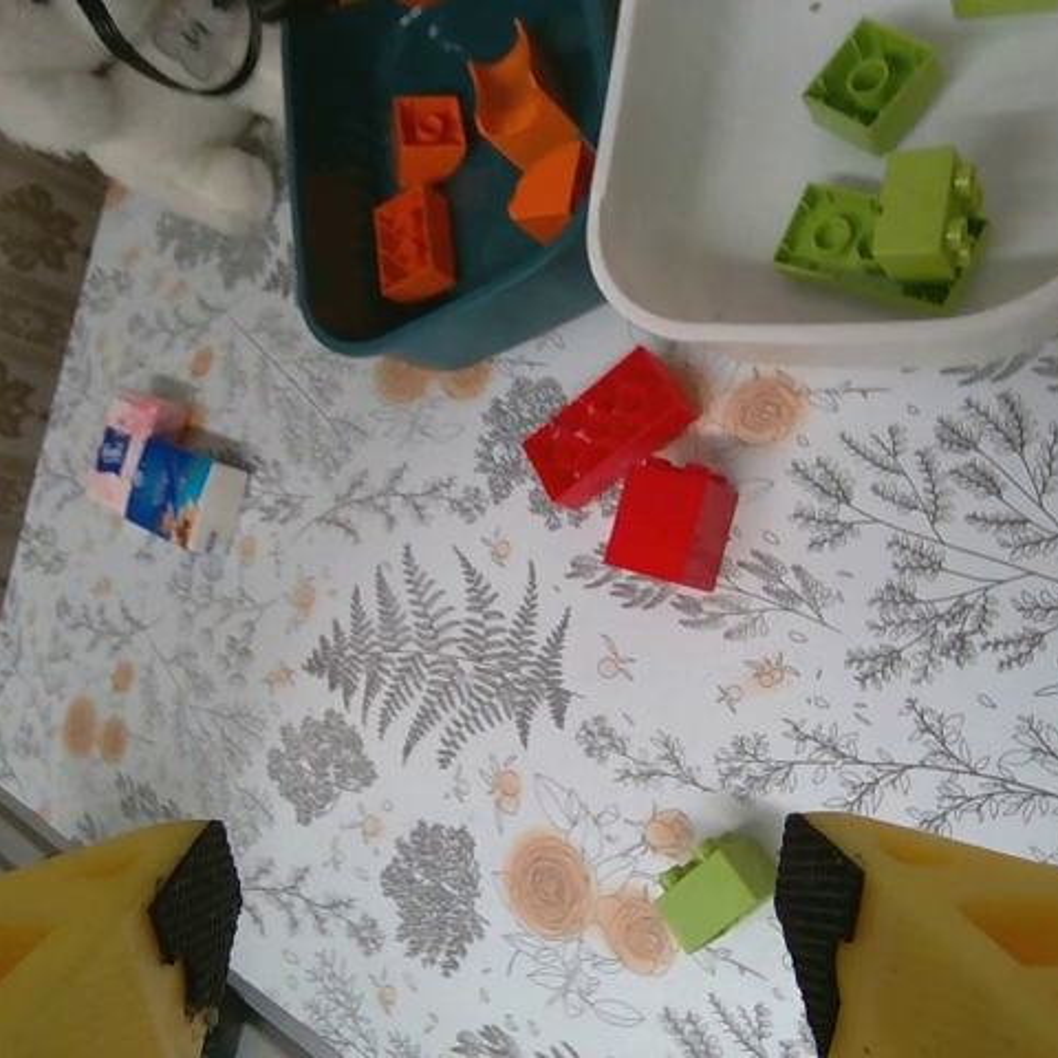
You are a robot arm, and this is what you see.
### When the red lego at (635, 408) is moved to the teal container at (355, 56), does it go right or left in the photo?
left

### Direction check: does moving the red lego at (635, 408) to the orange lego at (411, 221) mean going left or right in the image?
left

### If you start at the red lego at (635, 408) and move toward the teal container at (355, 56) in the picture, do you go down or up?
up

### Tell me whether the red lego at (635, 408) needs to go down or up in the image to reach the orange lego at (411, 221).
up

